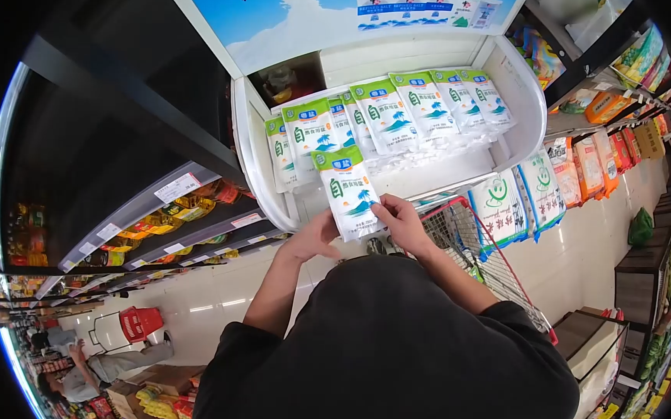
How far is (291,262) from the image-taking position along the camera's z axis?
44.6cm

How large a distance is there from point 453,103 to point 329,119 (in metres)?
0.295

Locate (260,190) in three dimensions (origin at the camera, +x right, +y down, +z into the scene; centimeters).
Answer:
(-12.0, -3.2, 36.4)

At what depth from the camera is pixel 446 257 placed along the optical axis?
0.414m

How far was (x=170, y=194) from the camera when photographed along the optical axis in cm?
34.6

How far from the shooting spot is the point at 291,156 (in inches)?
19.68

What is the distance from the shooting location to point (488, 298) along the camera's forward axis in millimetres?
388

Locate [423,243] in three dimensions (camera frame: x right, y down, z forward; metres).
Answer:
(0.162, 0.062, 0.416)

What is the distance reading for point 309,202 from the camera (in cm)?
63.2

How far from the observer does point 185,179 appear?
33.3 cm

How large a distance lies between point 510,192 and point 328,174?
3.332 feet

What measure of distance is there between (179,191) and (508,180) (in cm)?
129.6

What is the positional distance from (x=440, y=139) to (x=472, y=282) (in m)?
0.317

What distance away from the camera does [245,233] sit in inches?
41.53

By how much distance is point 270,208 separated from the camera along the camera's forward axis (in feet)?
1.259

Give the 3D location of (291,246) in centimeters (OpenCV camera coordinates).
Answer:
(-8.5, 7.0, 44.8)

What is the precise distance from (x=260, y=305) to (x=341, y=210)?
0.248 meters

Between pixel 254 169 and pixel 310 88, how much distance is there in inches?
15.76
